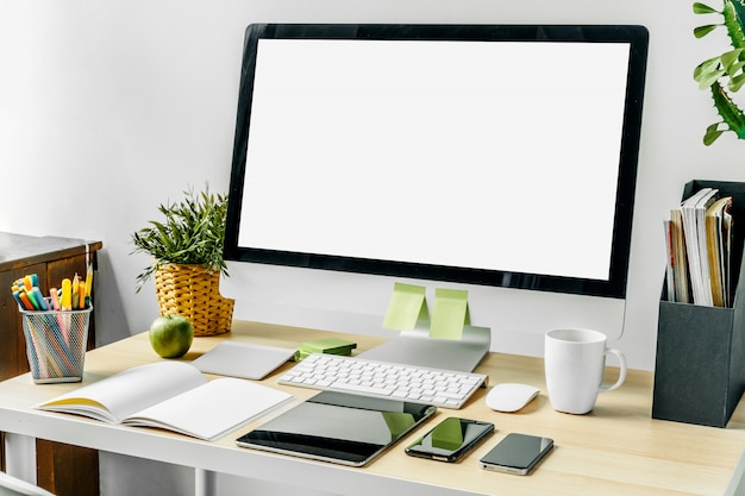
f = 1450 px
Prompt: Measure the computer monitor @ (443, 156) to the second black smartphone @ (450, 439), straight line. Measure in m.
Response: 0.45 metres

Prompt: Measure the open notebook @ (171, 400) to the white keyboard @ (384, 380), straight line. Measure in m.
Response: 0.29 metres

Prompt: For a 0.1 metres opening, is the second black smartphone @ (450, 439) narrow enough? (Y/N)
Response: Y

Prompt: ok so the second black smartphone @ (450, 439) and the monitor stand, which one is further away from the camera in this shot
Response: the monitor stand

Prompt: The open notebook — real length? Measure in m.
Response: 0.32 metres

